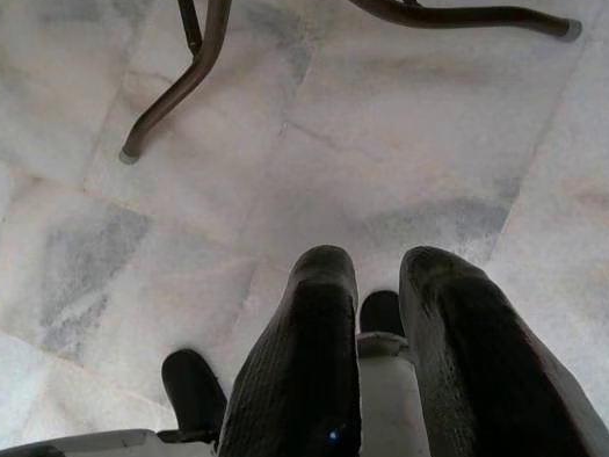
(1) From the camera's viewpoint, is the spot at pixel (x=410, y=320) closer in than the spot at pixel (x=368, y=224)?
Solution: yes
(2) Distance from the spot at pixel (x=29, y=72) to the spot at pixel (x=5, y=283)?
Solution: 36.8 cm
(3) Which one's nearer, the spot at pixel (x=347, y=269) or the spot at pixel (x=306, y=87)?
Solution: the spot at pixel (x=347, y=269)
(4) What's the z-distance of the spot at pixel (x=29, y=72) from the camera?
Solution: 81.7 cm
